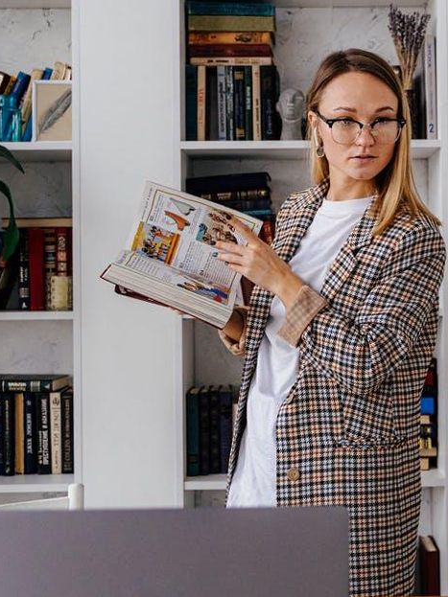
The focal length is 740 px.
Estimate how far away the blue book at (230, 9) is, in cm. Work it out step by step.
Endpoints: (185, 7), (275, 8)
Real span ≈ 26.8 cm
Apparent span = √((275 - 185)² + (8 - 7)²) = 90 px
Distance = focal length × real span / apparent span = 740 × 26.8 / 90 = 220.4 cm
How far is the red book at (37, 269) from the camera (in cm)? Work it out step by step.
Endpoints: (36, 228), (36, 310)
Real span ≈ 24.9 cm
Apparent span = 310 - 228 = 82 px
Distance = focal length × real span / apparent span = 740 × 24.9 / 82 = 224.7 cm
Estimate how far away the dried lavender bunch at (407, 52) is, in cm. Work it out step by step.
Endpoints: (418, 10), (404, 90)
Real span ≈ 23.9 cm
Apparent span = √((418 - 404)² + (90 - 10)²) = 81 px
Distance = focal length × real span / apparent span = 740 × 23.9 / 81 = 218.3 cm
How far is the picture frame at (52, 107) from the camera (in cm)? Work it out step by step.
Endpoints: (52, 80), (52, 141)
Real span ≈ 18.5 cm
Apparent span = 141 - 80 = 61 px
Distance = focal length × real span / apparent span = 740 × 18.5 / 61 = 224.4 cm
